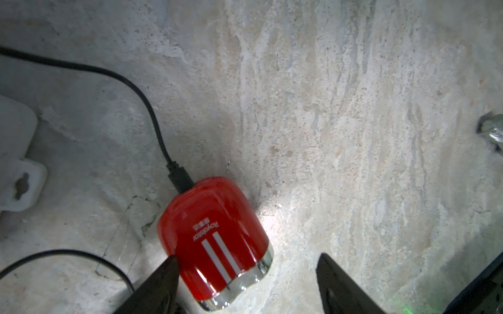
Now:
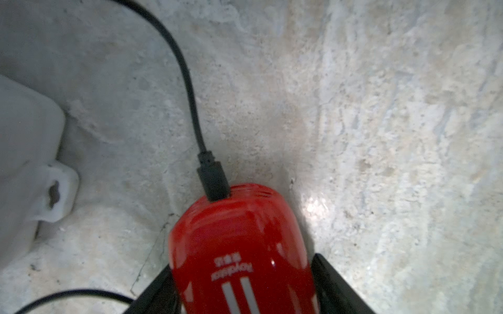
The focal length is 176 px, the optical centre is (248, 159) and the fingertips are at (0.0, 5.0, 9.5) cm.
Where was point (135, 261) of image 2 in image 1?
[101, 242]
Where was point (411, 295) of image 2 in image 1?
[316, 238]
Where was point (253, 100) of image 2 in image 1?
[196, 108]
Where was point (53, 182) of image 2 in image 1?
[22, 175]
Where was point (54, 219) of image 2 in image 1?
[20, 208]
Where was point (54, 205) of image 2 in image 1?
[21, 196]
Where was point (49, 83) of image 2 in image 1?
[23, 93]
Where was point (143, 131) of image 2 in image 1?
[110, 130]
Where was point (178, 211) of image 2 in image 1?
[140, 193]
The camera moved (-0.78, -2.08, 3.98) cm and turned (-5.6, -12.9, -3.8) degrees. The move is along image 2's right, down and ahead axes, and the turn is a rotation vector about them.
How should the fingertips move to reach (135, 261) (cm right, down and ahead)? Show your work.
Match in image 1: (101, 242)
Lens distortion: small
Corrected for the turn = (101, 242) rotated by (5.6, 12.9, 3.8) degrees = (158, 205)
Disparity in y = 205 - 261 = -56 px
Pixels from centre = 205 - 159 = 46 px
Depth = (focal length * move down - pixels from centre * move ahead) / disparity = (176 * (-2.08) - 46 * 3.98) / (-56) = (-366.08 - 183.08) / (-56) = -549.16 / (-56) = 9.8 cm
Right of the camera ~ -6.3 cm
Down from the camera ~ 5.3 cm
Offset = (right, down, depth) - fingertips = (-6.3, 5.3, 9.8) - (0.0, 5.0, 9.5) = (-6.3, 0.3, 0.3) cm
Between the fingers? no
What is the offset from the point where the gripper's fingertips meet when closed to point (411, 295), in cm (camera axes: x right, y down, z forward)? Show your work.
Match in image 1: (316, 238)
Lens distortion: small
Corrected for the turn = (316, 238) rotated by (5.6, 12.9, 3.8) degrees = (357, 232)
Disparity in y = 232 - 295 = -63 px
Pixels from centre = 232 - 159 = 73 px
Depth = (focal length * move down - pixels from centre * move ahead) / disparity = (176 * (-2.08) - 73 * 3.98) / (-63) = (-366.08 - 290.54) / (-63) = -656.62 / (-63) = 10.4 cm
Right of the camera ~ 9.7 cm
Down from the camera ~ 7.5 cm
Offset = (right, down, depth) - fingertips = (9.7, 7.5, 10.4) - (0.0, 5.0, 9.5) = (9.7, 2.5, 0.9) cm
Between the fingers? no
